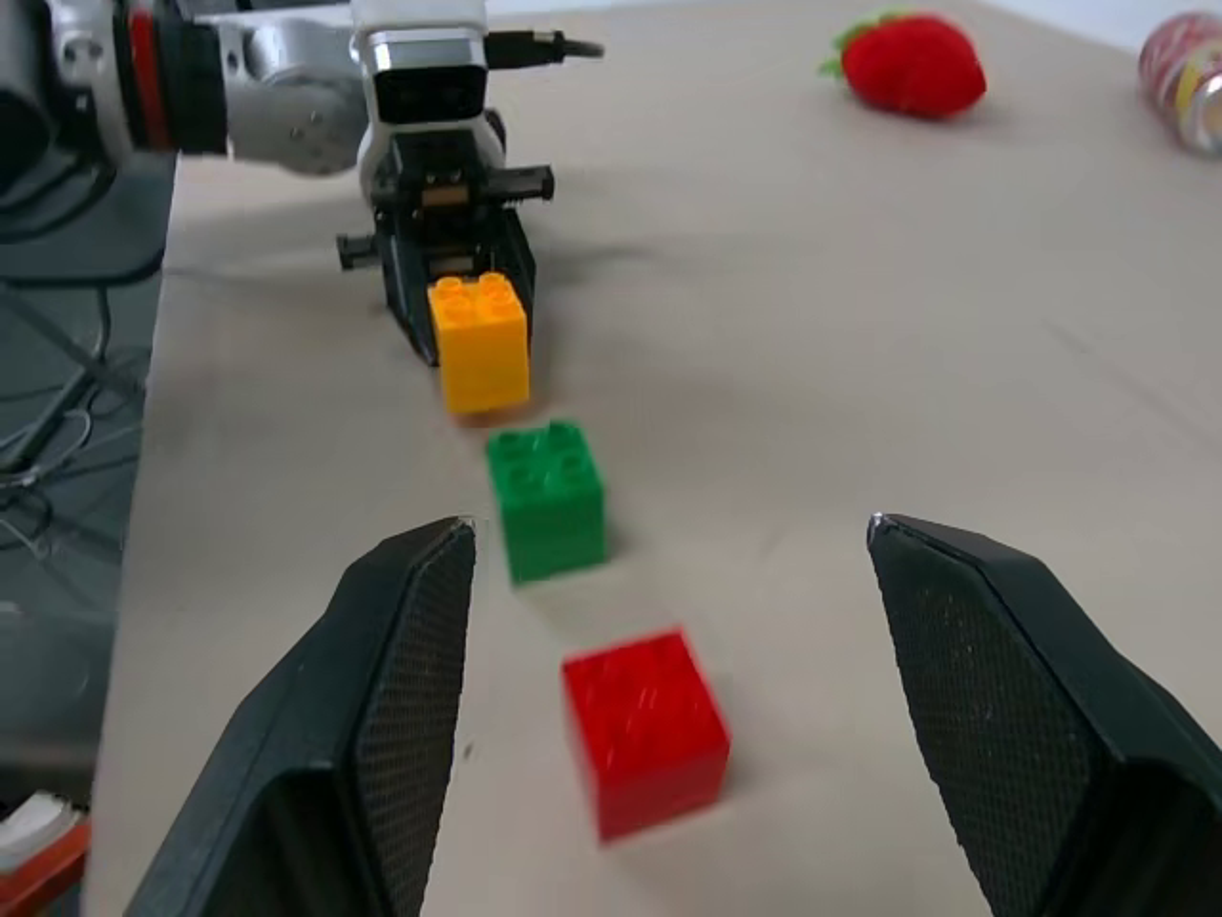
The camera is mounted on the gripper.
breadth of the red cube (millimetres)	32
distance camera to the red cube (millimetres)	169
